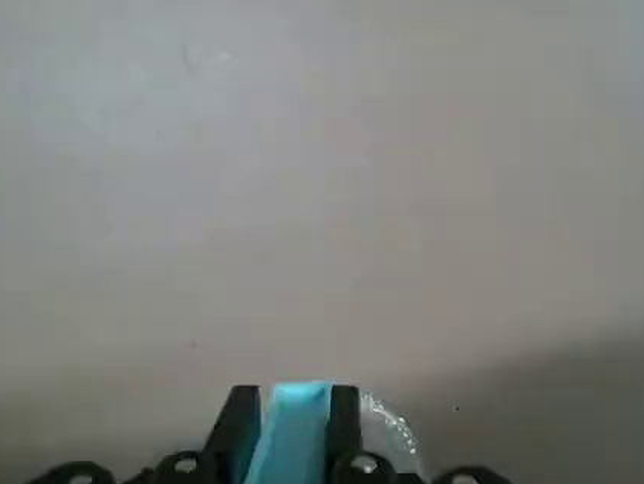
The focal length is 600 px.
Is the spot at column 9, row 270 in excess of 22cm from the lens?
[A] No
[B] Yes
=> B
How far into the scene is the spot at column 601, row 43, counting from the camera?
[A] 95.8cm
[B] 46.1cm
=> B
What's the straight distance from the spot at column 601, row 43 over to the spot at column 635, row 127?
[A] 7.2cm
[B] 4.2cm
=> A
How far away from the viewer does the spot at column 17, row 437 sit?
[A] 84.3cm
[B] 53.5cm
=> B
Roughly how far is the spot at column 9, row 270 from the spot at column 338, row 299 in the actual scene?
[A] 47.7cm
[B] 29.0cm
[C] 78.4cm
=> B
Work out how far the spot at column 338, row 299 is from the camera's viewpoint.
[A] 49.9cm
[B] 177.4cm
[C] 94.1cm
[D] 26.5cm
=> A
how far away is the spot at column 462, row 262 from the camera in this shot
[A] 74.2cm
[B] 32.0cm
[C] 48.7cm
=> C
